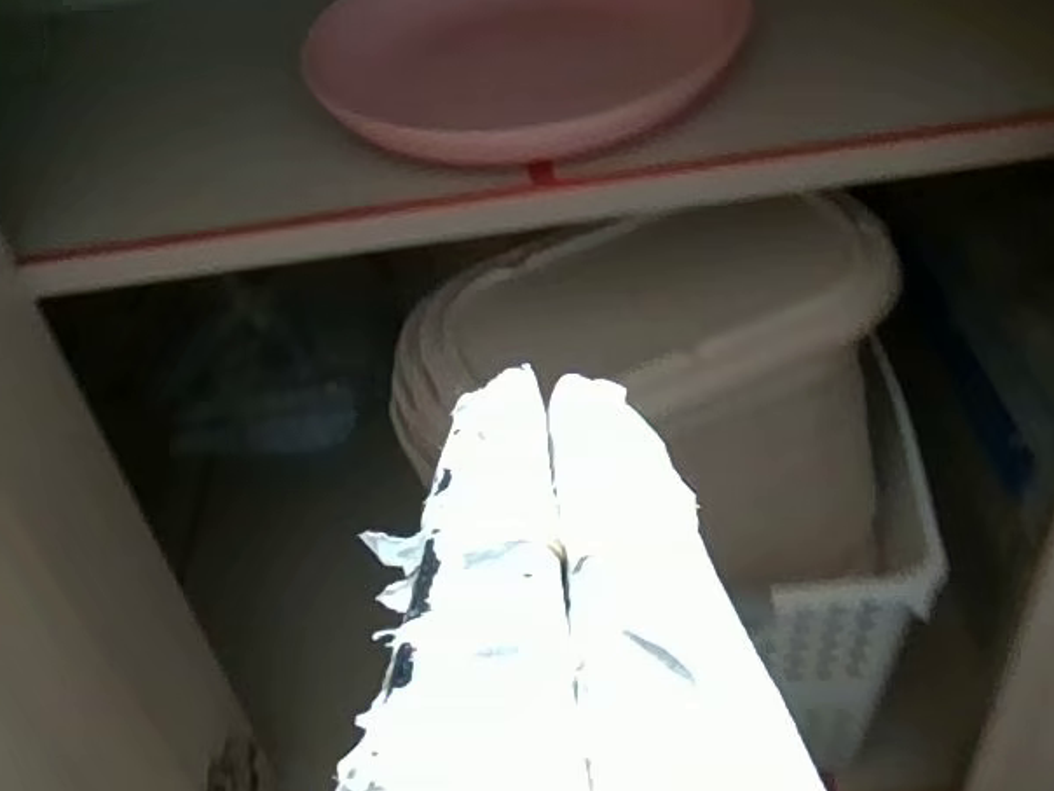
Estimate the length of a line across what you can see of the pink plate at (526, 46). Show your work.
Real size ≈ 19.6 cm
Edges: (305, 78), (749, 15)
Apparent size = √((749 − 305)² + (78 − 15)²) = 448 px
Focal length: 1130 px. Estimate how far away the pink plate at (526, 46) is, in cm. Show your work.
Depth = focal length × real size ÷ apparent size = 1130 × 19.6 ÷ 448 = 49.4 cm
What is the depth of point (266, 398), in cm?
100.3
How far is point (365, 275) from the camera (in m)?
1.043
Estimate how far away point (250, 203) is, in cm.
47.8
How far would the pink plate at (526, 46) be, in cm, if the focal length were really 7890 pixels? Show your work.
Depth = focal length × real size ÷ apparent size = 7890 × 19.6 ÷ 448 = 345.2 cm
